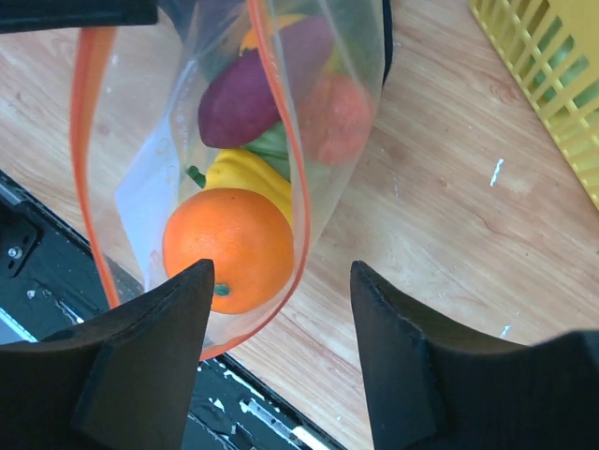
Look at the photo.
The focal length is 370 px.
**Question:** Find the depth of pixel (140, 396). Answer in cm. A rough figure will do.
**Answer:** 8 cm

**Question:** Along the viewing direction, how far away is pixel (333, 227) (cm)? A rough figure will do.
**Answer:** 36 cm

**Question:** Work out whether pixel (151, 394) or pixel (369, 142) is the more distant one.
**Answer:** Pixel (369, 142)

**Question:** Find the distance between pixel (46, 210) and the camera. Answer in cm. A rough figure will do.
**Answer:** 43 cm

